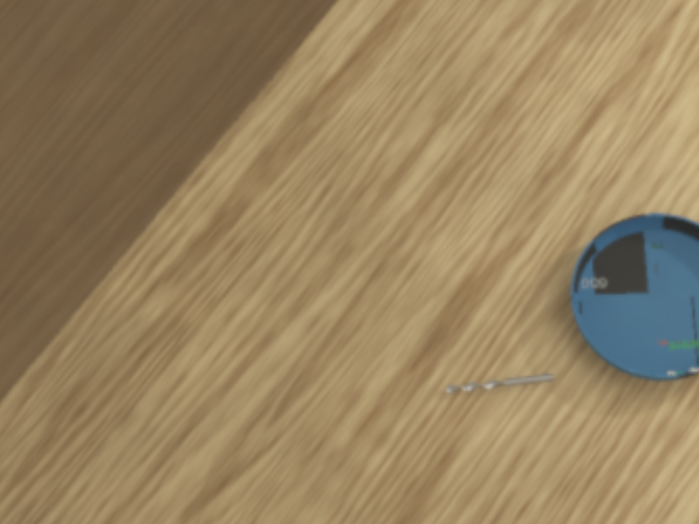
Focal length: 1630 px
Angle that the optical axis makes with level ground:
66 degrees
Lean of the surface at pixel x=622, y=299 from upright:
90 degrees
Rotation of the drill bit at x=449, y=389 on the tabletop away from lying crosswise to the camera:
6 degrees
